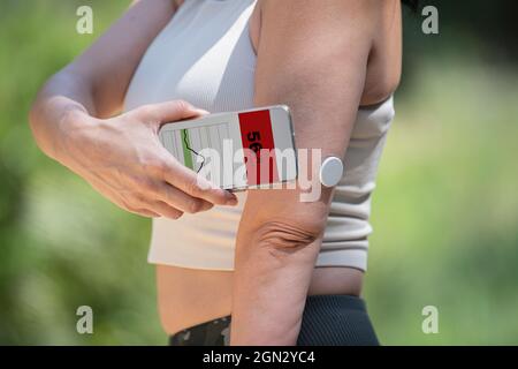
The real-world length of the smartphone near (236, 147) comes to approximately 0.13 m.
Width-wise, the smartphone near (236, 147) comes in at 0.08 m.
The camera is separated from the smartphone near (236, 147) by 1.24 m.
